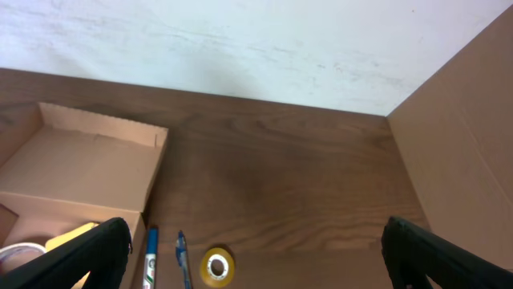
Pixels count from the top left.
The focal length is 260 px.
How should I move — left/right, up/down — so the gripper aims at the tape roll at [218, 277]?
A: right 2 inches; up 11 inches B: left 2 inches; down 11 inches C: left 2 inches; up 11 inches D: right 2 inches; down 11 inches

B

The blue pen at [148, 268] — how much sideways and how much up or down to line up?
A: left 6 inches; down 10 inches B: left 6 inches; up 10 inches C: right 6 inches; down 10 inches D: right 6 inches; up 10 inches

A

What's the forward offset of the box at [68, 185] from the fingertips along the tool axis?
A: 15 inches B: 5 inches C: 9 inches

C

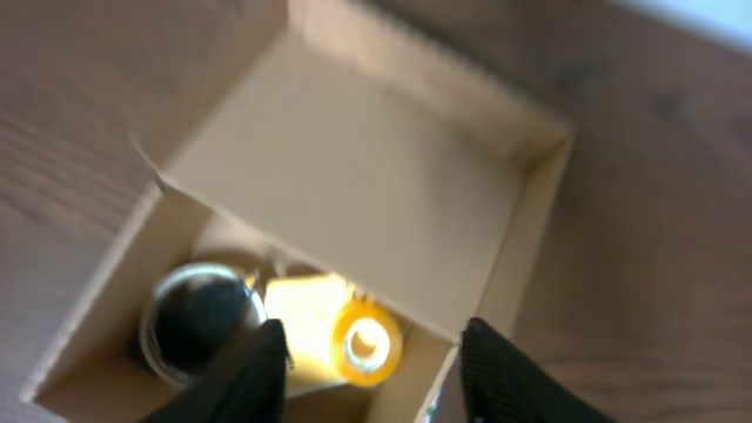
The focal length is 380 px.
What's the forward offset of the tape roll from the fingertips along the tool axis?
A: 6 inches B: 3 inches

A

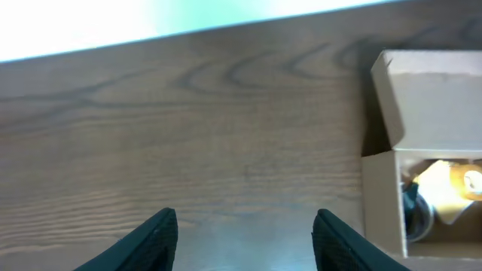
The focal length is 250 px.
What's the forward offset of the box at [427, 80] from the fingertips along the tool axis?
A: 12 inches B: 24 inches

A

